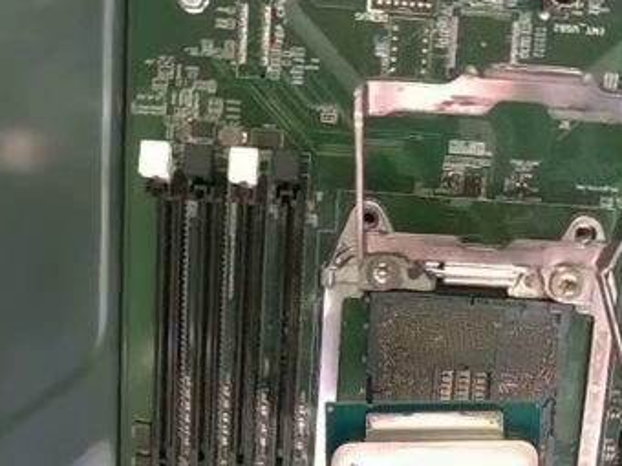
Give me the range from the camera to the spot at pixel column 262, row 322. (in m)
0.193
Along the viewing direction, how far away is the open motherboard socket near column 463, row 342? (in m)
0.186
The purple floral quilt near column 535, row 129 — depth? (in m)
No purple floral quilt in this image.
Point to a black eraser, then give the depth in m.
Not in the image.
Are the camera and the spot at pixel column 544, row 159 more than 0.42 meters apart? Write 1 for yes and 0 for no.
0
